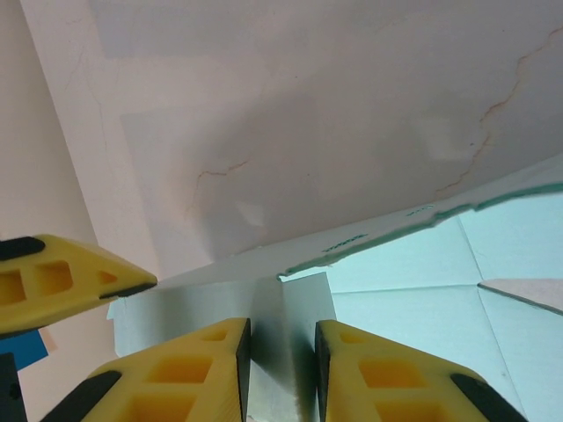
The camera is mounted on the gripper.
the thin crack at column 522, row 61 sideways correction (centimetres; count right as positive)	+8.1
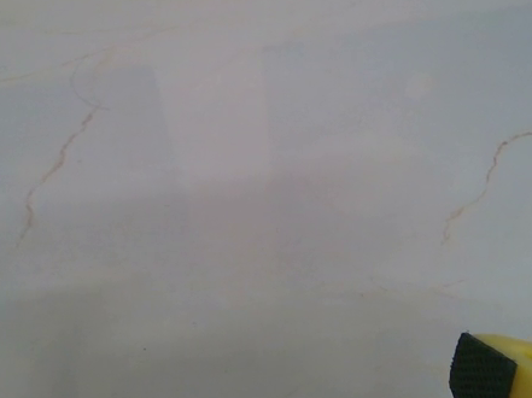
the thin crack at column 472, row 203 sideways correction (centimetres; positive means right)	+10.5
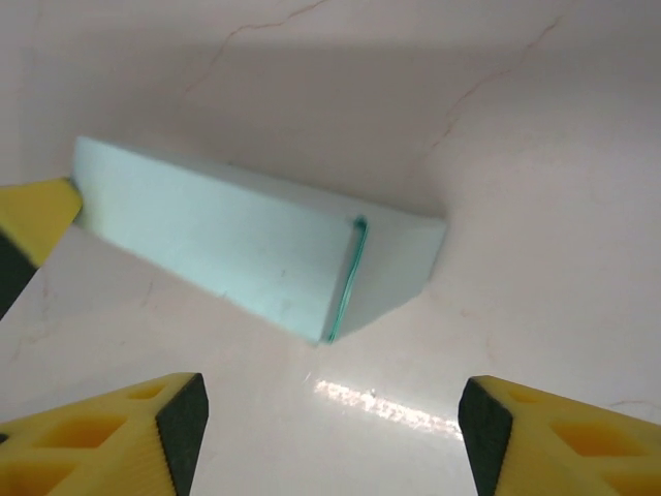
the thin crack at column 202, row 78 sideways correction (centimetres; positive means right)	-9.0
